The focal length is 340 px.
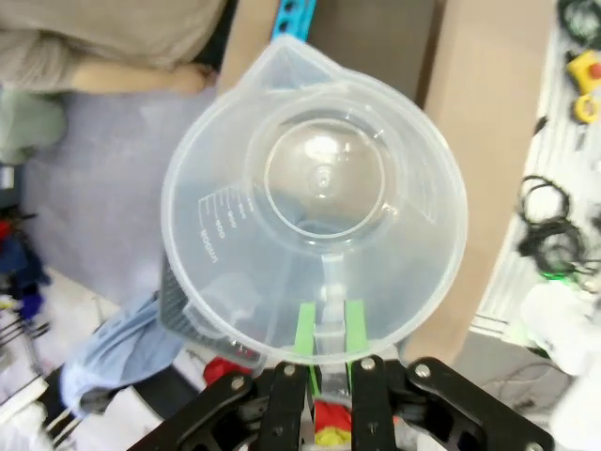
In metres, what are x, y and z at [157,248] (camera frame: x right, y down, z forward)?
(-0.835, 0.098, 1.824)

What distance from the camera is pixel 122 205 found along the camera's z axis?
1822 mm

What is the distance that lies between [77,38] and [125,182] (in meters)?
1.517

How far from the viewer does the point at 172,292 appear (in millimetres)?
634

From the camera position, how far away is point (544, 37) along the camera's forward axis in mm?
447

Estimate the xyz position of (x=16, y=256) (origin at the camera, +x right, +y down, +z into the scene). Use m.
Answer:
(-2.136, 0.184, 1.884)

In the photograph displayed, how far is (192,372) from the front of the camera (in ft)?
6.599

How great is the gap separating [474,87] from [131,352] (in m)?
1.570

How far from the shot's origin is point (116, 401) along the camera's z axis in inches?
92.84

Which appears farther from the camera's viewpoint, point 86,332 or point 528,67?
point 86,332

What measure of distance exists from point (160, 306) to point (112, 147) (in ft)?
5.096

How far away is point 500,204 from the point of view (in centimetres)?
55.1

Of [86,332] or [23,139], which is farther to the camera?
[86,332]

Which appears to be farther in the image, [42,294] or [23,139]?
[42,294]

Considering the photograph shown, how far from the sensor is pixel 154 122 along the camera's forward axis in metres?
1.647

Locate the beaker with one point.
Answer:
[315, 197]

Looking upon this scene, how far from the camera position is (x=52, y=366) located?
2.564 metres

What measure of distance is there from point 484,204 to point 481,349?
4.449 feet
